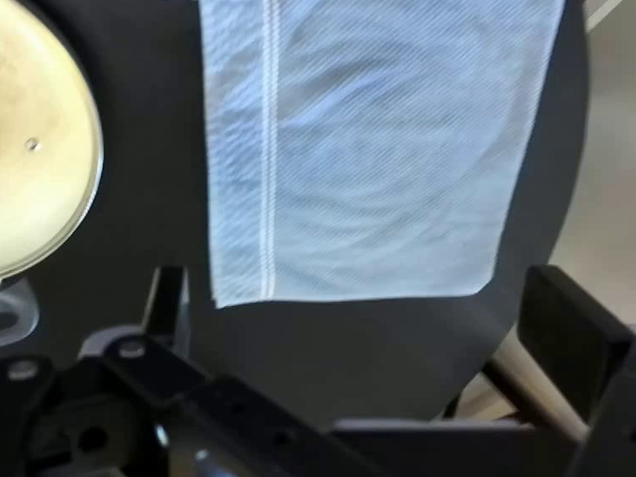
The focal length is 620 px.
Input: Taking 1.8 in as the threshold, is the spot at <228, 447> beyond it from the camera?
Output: Yes
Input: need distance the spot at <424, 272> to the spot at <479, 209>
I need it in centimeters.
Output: 9.5 cm
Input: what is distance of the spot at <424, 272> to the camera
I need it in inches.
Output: 27.9 in
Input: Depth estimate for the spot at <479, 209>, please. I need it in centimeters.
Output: 66.3 cm
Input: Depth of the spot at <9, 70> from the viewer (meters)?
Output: 0.479 m
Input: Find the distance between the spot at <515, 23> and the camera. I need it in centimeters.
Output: 54.5 cm
